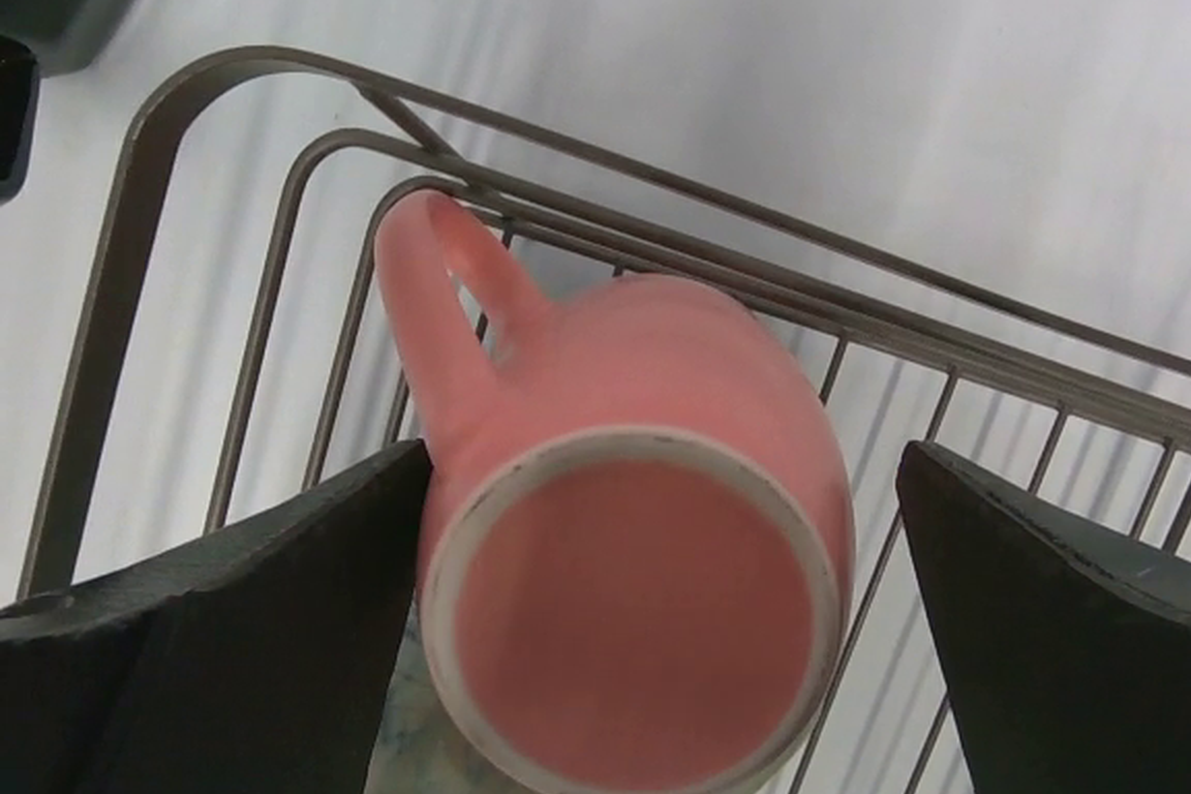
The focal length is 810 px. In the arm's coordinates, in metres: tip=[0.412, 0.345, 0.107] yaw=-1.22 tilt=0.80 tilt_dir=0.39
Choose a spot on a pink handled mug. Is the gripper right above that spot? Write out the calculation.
Pink handled mug: pixel (635, 551)
Spot straight below the gripper: (664, 456)
Gap right in the picture ≈ -0.002 m
Gap up in the picture ≈ -0.005 m
Picture right, in the arm's axes = (cos(yaw), sin(yaw)) = (cos(-1.22), sin(-1.22)) = (0.344, -0.939)
Picture up, in the arm's axes = (-sin(yaw), cos(yaw)) = (0.939, 0.344)
Move = gap right × picture right + gap up × picture up = -0.002 × (0.344, -0.939) + (-0.005) × (0.939, 0.344) = (-0.005, 0.000) m
Target = tip + move = (0.412, 0.345) + (-0.005, 0.000) = (0.407, 0.345) m
Distance to move = √((-0.005)² + 0.000²) = 0.005 m
Lined up (within 0.02 m)? 0.005 < 0.02, so yes
